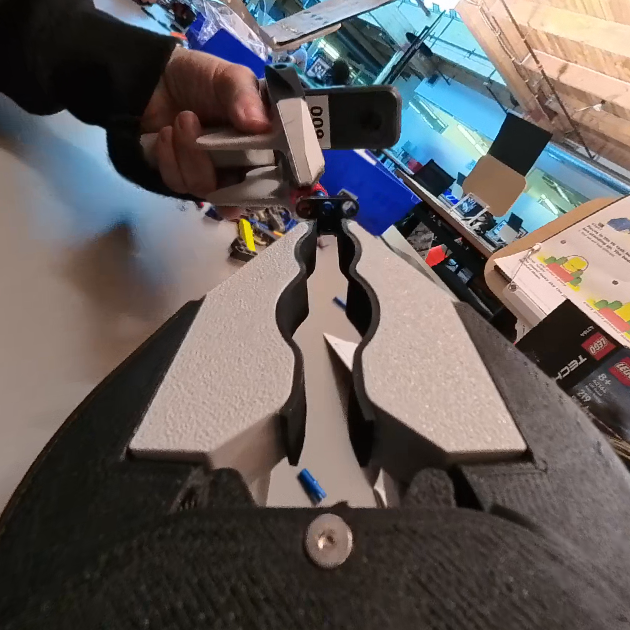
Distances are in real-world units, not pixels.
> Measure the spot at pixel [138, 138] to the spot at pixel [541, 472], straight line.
Approximately 256 mm
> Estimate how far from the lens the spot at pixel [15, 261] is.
Approximately 186 mm
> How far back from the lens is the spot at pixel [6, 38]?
Approximately 205 mm
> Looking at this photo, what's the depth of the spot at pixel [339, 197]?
Approximately 142 mm
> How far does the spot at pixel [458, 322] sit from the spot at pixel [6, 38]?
Approximately 276 mm
